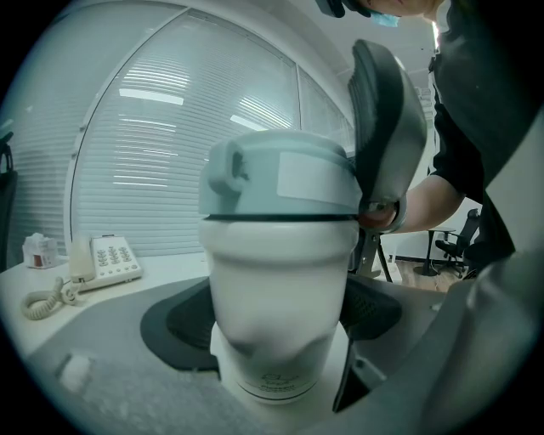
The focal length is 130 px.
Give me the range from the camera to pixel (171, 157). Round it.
About 37 cm
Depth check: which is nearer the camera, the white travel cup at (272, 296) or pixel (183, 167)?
The white travel cup at (272, 296)
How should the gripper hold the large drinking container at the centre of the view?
Firmly around its body, keeping it upright.
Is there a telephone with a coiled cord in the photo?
Yes, there is.
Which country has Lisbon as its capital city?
Lisbon is the capital city of Portugal.
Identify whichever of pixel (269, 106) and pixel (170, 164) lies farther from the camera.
Pixel (269, 106)
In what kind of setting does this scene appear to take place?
The scene appears to take place in an office with glass partitions and blinds.
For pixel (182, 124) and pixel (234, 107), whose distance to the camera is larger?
Pixel (234, 107)
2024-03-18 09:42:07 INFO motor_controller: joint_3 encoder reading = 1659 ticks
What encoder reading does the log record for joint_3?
The log records an encoder reading of 1659 ticks for joint_3.
